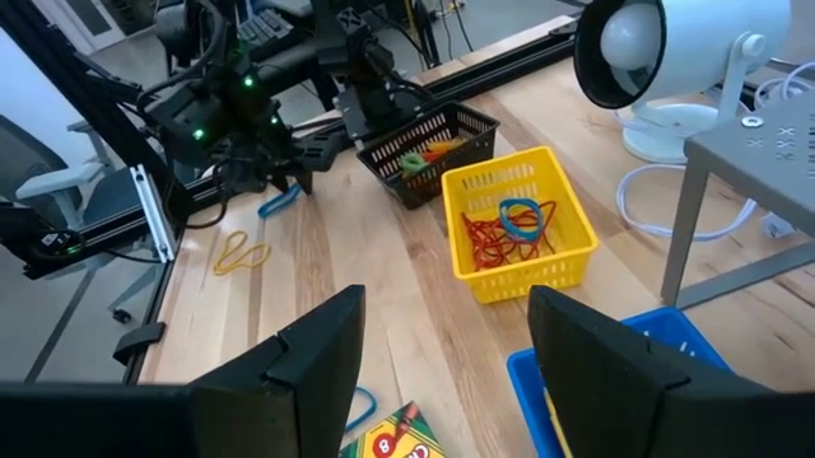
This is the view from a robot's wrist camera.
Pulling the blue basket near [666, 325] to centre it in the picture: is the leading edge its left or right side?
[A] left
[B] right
A
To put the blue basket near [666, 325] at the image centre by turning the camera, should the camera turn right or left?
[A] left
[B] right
B
